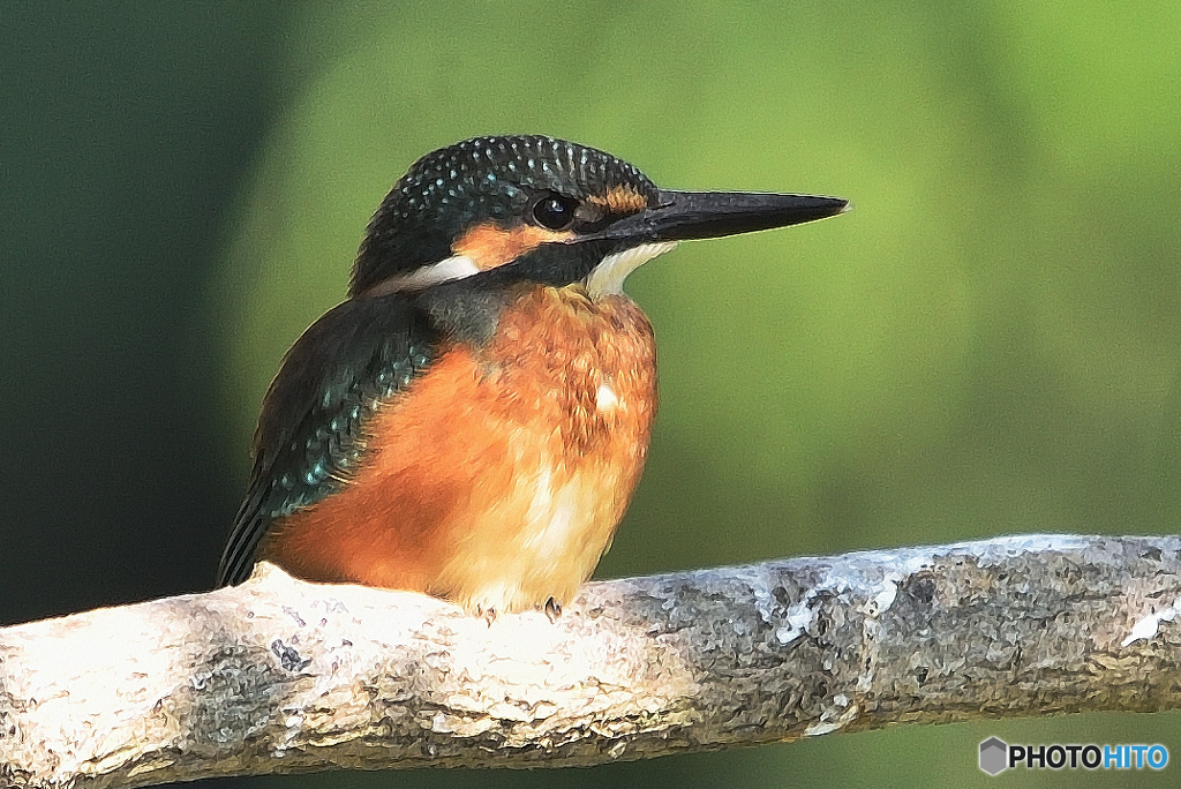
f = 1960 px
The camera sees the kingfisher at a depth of 0.29 meters.
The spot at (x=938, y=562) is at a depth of 0.30 meters.
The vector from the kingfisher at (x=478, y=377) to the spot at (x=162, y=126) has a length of 0.09 meters.
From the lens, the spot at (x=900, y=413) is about 0.37 meters away.
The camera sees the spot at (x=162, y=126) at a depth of 0.35 meters.
